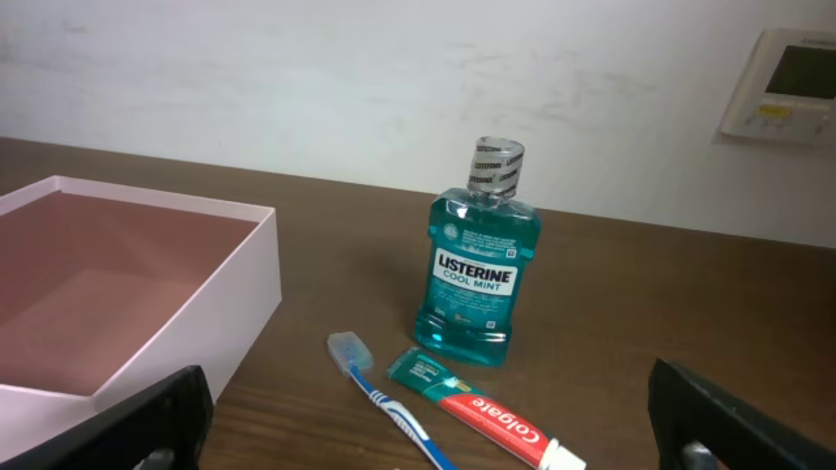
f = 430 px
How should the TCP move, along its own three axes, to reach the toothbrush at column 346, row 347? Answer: Left by 2.1 inches / down by 5.7 inches / forward by 7.5 inches.
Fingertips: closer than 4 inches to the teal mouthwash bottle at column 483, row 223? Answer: Nope.
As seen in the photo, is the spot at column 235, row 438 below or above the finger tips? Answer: Below.
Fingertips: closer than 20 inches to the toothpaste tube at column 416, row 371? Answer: Yep.
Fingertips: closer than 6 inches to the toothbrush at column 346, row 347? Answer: Nope.
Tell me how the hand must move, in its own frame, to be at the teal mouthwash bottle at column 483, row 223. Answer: Right by 1.7 inches / down by 1.5 inches / forward by 7.2 inches.
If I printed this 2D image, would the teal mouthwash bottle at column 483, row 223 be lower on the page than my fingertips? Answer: Nope.
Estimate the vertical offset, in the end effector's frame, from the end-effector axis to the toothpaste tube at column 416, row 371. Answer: Down by 5.9 inches.
